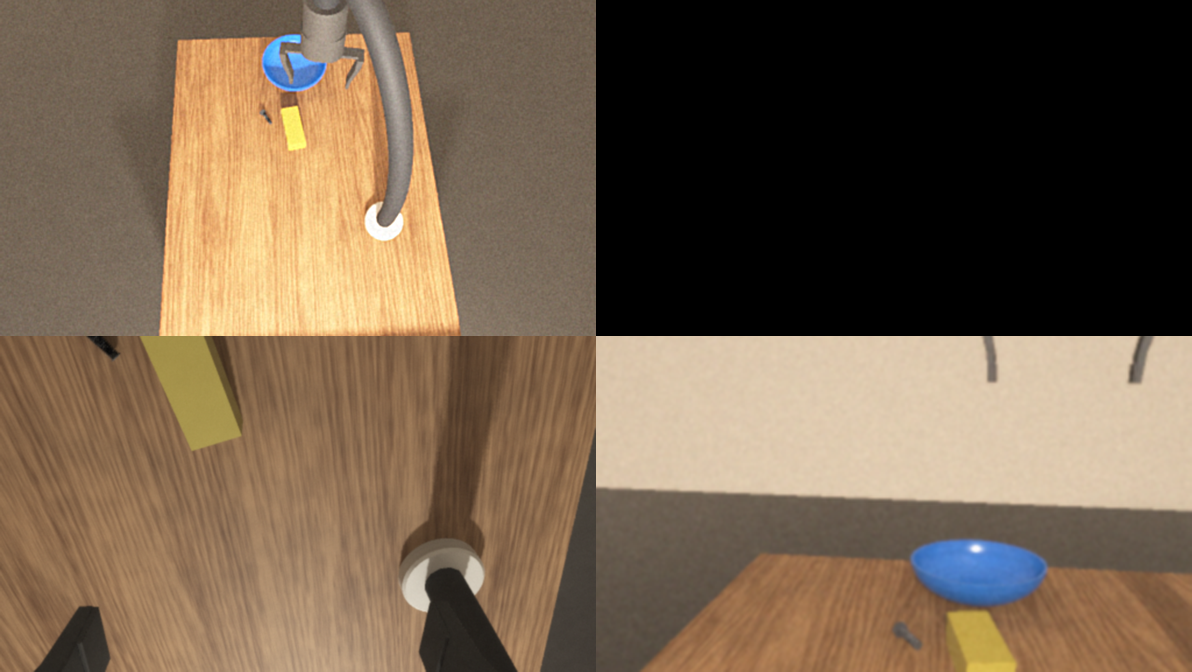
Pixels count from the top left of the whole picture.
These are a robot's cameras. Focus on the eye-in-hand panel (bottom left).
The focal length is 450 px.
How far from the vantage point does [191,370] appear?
1.112ft

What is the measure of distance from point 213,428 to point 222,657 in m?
0.309

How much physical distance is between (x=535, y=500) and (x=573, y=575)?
151.5 cm

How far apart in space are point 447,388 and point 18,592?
1.555 ft

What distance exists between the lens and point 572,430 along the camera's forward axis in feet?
1.399

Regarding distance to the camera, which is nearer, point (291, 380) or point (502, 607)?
point (291, 380)

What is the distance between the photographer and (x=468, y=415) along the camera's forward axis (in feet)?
1.349

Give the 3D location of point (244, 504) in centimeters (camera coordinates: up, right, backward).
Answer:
(0.0, -5.2, -44.2)

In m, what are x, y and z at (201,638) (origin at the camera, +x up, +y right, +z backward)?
(-0.158, -0.113, -0.531)

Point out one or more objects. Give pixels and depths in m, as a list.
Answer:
- block (195, 387): 0.346 m

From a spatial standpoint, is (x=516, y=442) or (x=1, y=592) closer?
(x=516, y=442)

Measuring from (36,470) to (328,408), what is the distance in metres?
0.269

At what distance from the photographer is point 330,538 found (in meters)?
0.470

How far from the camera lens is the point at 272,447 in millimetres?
413

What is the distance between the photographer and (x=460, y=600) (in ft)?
1.414

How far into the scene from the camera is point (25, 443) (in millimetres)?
395

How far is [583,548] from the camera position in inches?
65.13

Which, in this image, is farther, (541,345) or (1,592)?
(1,592)
